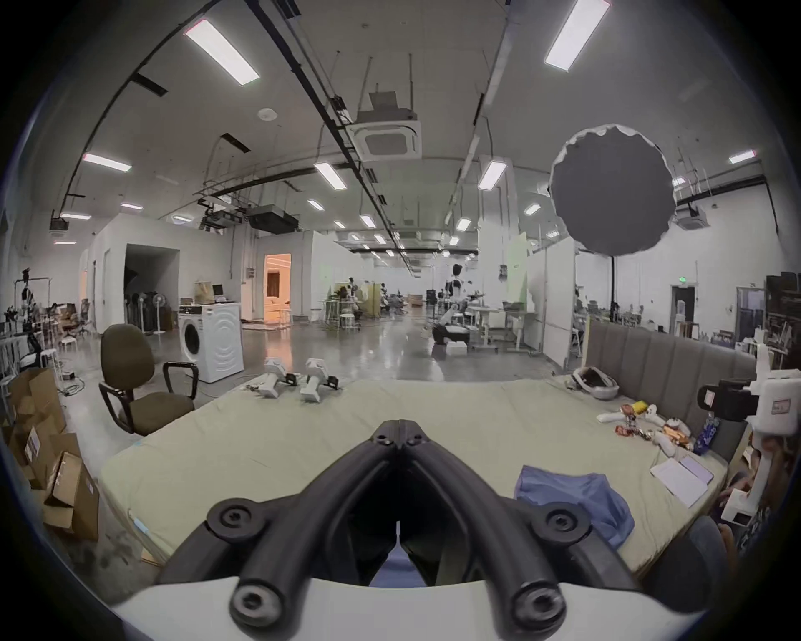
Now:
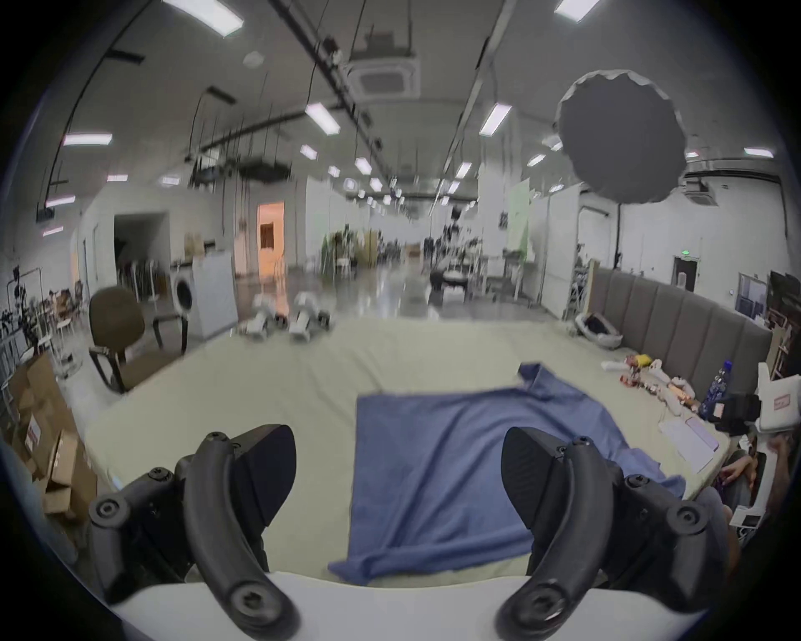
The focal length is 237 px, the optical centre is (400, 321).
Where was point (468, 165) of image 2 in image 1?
[468, 219]
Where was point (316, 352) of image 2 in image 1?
[327, 415]
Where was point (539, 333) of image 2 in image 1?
[538, 391]
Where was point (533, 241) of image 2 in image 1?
[532, 292]
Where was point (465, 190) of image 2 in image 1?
[466, 242]
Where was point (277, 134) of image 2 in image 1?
[287, 187]
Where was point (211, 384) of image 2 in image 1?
[227, 442]
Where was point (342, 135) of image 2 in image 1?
[348, 191]
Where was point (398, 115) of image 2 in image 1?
[400, 170]
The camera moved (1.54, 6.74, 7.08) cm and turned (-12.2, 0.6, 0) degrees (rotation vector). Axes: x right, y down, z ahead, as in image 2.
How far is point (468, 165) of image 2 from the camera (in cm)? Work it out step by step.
Match in image 1: (468, 219)
Lens distortion: too large to triangulate
Estimated depth ~ 611.8 cm
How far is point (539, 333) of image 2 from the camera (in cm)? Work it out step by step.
Match in image 1: (538, 391)
Lens distortion: too large to triangulate
Estimated depth ~ 101.2 cm
